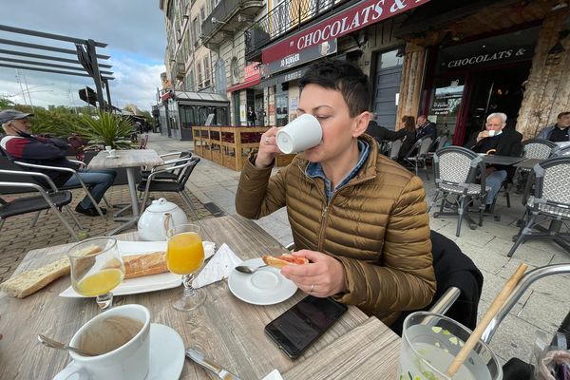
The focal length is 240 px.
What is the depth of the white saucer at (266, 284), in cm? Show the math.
Endpoints: (227, 286), (297, 286)
True span ≈ 25.8 cm
Apparent span = 297 - 227 = 70 px
Depth = focal length · true span / apparent span = 240 · 25.8 / 70 = 88.5 cm
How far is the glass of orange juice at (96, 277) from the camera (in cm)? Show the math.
Endpoints: (101, 236), (101, 309)
True span ≈ 23.7 cm
Apparent span = 309 - 236 = 73 px
Depth = focal length · true span / apparent span = 240 · 23.7 / 73 = 77.9 cm
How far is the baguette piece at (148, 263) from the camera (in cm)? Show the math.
Endpoints: (124, 268), (166, 262)
True span ≈ 17.0 cm
Apparent span = √((166 - 124)² + (268 - 262)²) = 42 px
Depth = focal length · true span / apparent span = 240 · 17.0 / 42 = 97.1 cm
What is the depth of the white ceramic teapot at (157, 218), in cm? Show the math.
Endpoints: (137, 220), (187, 220)
True span ≈ 24.9 cm
Apparent span = 187 - 137 = 50 px
Depth = focal length · true span / apparent span = 240 · 24.9 / 50 = 119.5 cm
